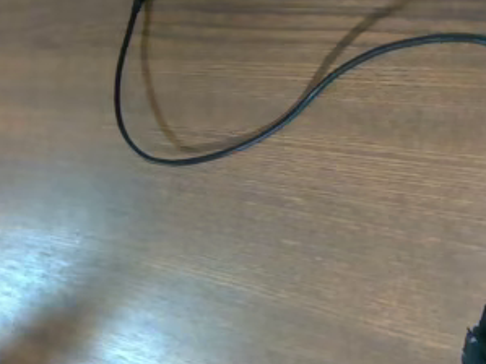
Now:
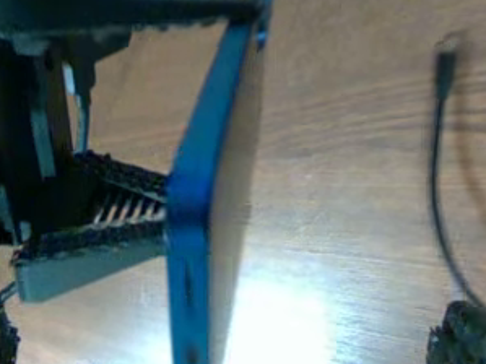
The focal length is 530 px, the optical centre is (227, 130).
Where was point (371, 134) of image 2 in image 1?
[95, 35]
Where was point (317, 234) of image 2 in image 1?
[51, 107]
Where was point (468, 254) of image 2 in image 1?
[137, 118]
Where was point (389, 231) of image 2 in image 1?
[95, 103]
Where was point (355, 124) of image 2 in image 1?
[87, 27]
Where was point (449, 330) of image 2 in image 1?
on the gripper
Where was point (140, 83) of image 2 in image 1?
out of view
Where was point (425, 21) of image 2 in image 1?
out of view
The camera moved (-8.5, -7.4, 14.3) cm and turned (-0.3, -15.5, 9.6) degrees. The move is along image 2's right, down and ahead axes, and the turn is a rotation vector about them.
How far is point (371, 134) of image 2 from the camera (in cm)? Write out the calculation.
Same point in image 1: (95, 35)
Lens distortion: small
Corrected for the turn = (95, 35) rotated by (0.3, 15.5, -9.6) degrees = (227, 46)
Disparity in x = 227 − 371 = -144 px
Pixels from centre = 227 − 227 = 0 px
Depth = (focal length × move right − pixels from centre × move ahead) ÷ disparity = (530 × (-8.5) − 0 × 14.3) ÷ (-144) = (-4505 − 0) ÷ (-144) = -4505 ÷ (-144) = 31.3 cm
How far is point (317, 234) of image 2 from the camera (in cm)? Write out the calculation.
Same point in image 1: (51, 107)
Lens distortion: small
Corrected for the turn = (51, 107) rotated by (0.3, 15.5, -9.6) degrees = (198, 122)
Disparity in x = 198 − 317 = -119 px
Pixels from centre = 198 − 227 = -29 px
Depth = (focal length × move right − pixels from centre × move ahead) ÷ disparity = (530 × (-8.5) − (-29) × 14.3) ÷ (-119) = (-4505 − (-414.7)) ÷ (-119) = -4090.3 ÷ (-119) = 34.4 cm
